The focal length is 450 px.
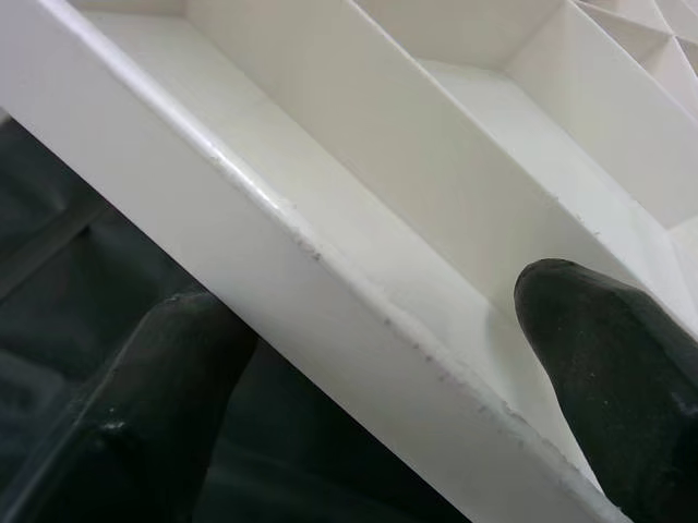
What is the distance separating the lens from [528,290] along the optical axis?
95 mm

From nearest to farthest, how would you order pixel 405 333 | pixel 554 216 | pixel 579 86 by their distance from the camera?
pixel 405 333, pixel 554 216, pixel 579 86

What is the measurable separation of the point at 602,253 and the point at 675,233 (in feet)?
0.554

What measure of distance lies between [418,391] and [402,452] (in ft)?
0.059

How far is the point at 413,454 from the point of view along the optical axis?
0.073m

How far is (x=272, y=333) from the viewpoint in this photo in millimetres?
74

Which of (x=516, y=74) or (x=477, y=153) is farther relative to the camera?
(x=516, y=74)

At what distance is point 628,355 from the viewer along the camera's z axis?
0.062 metres

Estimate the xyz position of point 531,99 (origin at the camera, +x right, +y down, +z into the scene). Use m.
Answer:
(0.102, -0.092, 0.251)

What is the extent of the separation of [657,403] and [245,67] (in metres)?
0.120

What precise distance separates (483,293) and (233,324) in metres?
0.076

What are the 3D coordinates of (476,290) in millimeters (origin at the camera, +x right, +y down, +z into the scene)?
(35, 8, 125)

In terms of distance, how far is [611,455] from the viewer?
6.5 cm

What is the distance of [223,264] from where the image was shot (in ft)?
0.229

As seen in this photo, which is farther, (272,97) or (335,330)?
(272,97)

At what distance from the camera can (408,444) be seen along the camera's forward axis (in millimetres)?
72

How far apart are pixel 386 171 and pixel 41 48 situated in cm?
8.0

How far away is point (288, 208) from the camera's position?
0.058 meters

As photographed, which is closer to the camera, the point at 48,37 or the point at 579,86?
the point at 48,37

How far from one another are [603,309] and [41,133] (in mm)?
98

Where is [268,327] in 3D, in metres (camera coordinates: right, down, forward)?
(-0.014, 0.011, 0.073)

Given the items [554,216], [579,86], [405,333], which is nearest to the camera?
[405,333]

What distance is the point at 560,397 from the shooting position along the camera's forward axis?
0.081 metres
